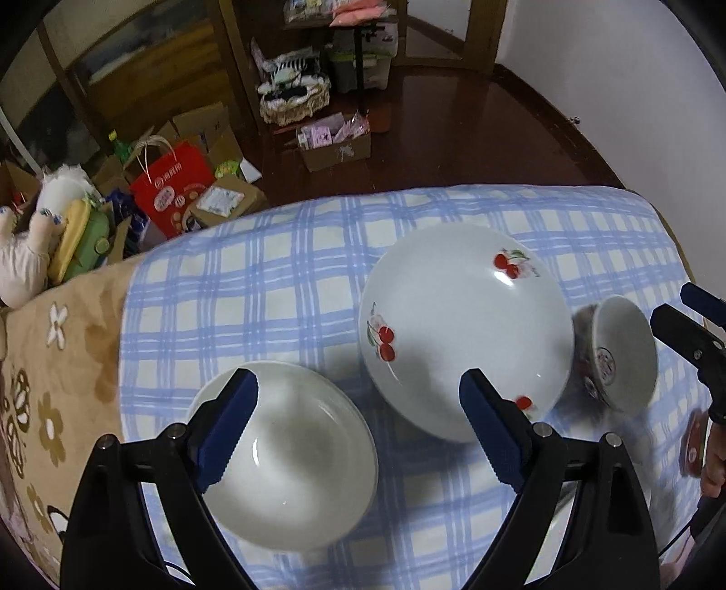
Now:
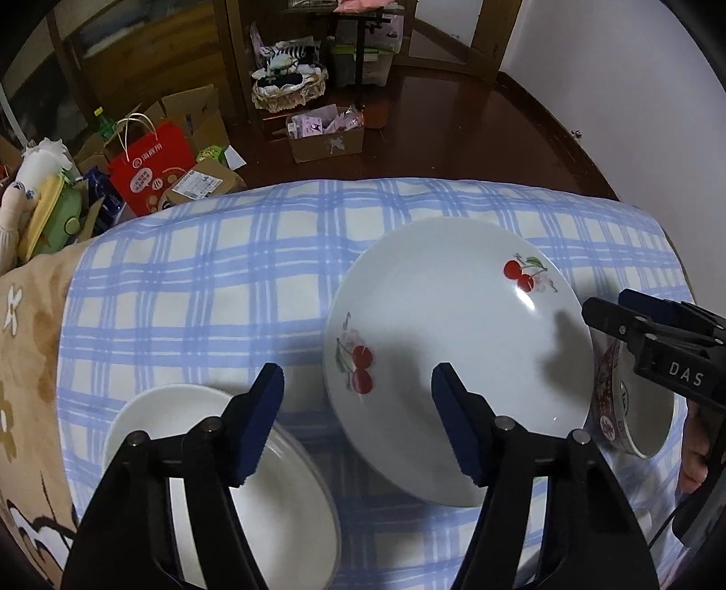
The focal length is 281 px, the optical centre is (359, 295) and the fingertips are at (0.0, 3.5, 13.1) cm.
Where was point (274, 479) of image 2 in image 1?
[324, 435]
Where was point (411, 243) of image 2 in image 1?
[419, 247]
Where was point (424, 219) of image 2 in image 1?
[428, 227]
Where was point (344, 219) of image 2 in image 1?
[364, 231]
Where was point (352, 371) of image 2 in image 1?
[379, 345]
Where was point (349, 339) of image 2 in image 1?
[376, 322]
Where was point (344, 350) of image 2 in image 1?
[372, 330]
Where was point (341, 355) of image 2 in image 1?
[371, 334]
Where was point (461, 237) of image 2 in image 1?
[458, 239]
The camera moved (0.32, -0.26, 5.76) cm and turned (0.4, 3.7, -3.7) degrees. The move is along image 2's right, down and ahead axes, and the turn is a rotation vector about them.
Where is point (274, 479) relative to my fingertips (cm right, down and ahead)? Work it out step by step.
Match in image 1: (324, 435)
Lens distortion: too large to triangulate
Depth ≈ 12.9 cm
Right of the camera ≈ -4.8 cm
Down from the camera ≈ 10.4 cm
From the fingertips = (right, down, depth) - fingertips = (-4.8, 10.4, 12.9) - (0.0, 3.5, 13.1) = (-4.8, 6.9, -0.2) cm
Between the fingers? no
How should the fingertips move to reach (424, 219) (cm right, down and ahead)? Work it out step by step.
Match in image 1: (428, 227)
Lens distortion: small
Corrected for the turn = (428, 227) rotated by (-0.4, -3.7, 3.7) degrees = (413, 234)
Disparity in y = 234 - 219 = 15 px
Pixels from centre = 234 - 295 = -61 px
Depth = (focal length * move down - pixels from centre * move ahead) / disparity = (281 * (-0.26) - (-61) * 5.76) / 15 = (-73.06 - (-351.36)) / 15 = 278.3 / 15 = 18.6 cm
Right of the camera ≈ 4.5 cm
Down from the camera ≈ -5.2 cm
From the fingertips = (right, down, depth) - fingertips = (4.5, -5.2, 18.6) - (0.0, 3.5, 13.1) = (4.5, -8.7, 5.5) cm
Between the fingers? no
